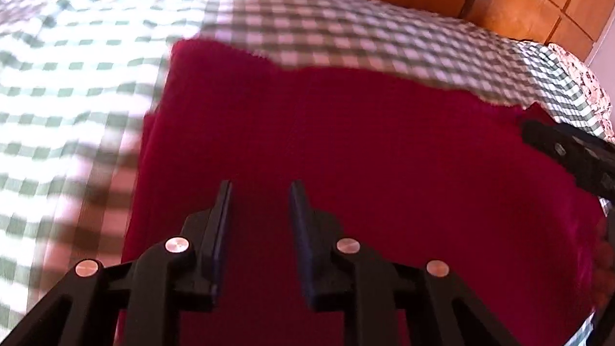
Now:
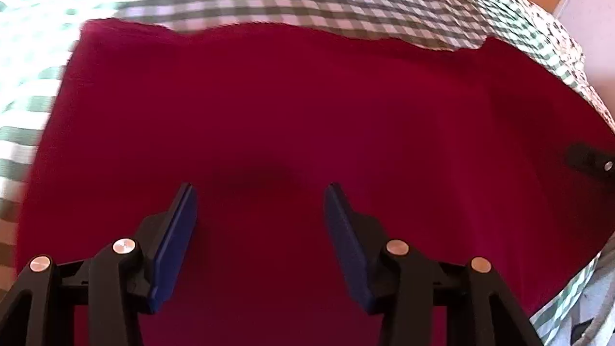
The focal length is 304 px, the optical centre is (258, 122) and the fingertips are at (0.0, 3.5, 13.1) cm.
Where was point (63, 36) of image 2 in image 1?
[145, 49]
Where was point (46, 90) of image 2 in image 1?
[129, 105]
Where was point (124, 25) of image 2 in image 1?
[229, 52]
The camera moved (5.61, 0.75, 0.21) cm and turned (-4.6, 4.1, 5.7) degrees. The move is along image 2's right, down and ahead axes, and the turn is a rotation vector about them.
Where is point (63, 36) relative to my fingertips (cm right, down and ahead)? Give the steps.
Match in image 1: (145, 49)
Lens distortion: too large to triangulate
Estimated depth ≈ 22.4 cm
Right of the camera ≈ -17.5 cm
Down from the camera ≈ -7.7 cm
Offset = (right, down, depth) - fingertips = (-17.5, -7.7, 22.4) - (0.0, 3.5, 13.1) = (-17.5, -11.2, 9.3) cm
If I closed now, would that point be between the fingertips? no
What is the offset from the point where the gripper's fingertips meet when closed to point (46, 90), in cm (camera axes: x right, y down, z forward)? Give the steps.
Match in image 1: (129, 105)
Lens distortion: too large to triangulate
Estimated depth ≈ 18.9 cm
Right of the camera ≈ -16.1 cm
Down from the camera ≈ -2.5 cm
Offset = (right, down, depth) - fingertips = (-16.1, -2.5, 18.9) - (0.0, 3.5, 13.1) = (-16.1, -6.0, 5.8) cm
If I closed now, would that point be between the fingertips? no
